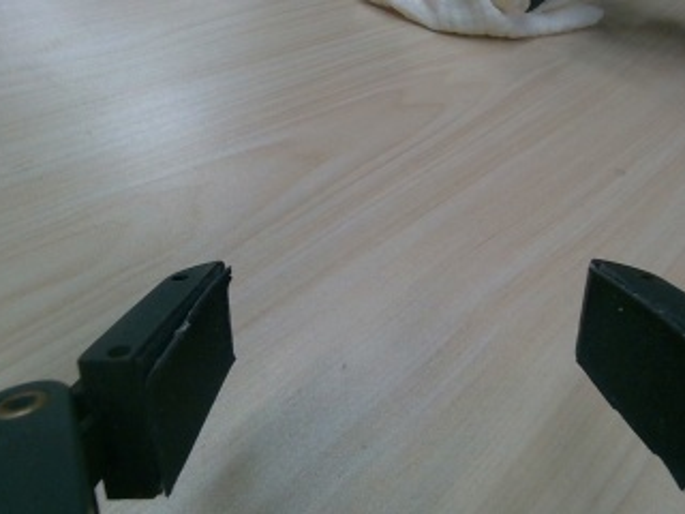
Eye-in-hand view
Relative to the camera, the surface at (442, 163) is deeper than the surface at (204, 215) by 4 cm.
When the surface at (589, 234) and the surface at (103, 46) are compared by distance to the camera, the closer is the surface at (589, 234).
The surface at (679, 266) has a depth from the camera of 19 cm.
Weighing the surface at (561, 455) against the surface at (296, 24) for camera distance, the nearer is the surface at (561, 455).
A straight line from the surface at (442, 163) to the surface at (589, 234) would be 7 cm long.
